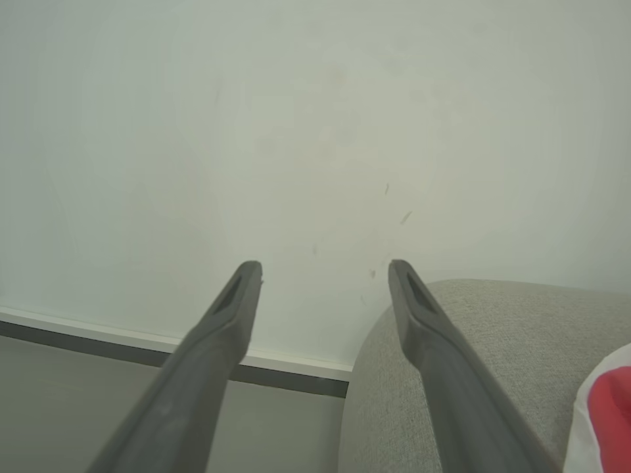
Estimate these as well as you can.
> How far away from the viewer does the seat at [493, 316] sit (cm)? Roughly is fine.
roughly 23 centimeters
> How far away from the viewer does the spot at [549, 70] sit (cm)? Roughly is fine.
roughly 35 centimeters
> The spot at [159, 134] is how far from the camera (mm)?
roughly 446 millimeters
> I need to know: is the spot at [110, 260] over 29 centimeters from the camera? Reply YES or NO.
YES
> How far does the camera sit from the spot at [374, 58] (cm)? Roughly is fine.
roughly 38 centimeters
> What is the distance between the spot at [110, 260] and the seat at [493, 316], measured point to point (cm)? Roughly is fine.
roughly 55 centimeters
